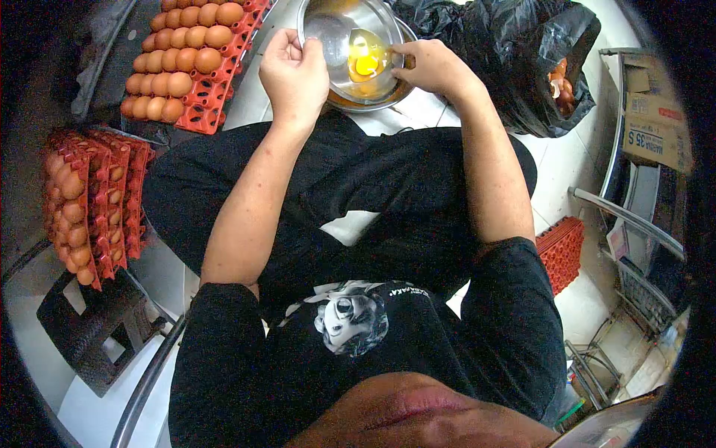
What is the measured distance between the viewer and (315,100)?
0.232 m

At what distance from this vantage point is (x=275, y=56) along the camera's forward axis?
0.197 meters

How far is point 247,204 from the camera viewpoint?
262mm

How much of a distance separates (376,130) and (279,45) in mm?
337

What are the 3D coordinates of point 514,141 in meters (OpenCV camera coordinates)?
(0.314, -0.160, 0.332)

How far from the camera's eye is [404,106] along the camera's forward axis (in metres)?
0.595

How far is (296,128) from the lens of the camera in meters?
0.240

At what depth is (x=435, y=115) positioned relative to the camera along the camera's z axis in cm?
56.1

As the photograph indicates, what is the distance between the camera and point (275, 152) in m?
0.245

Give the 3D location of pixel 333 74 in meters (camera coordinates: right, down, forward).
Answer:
(-0.029, -0.262, 0.337)

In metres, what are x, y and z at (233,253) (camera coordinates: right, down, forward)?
(-0.152, 0.036, 0.274)

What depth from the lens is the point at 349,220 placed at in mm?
611

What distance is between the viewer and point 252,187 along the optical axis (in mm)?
257
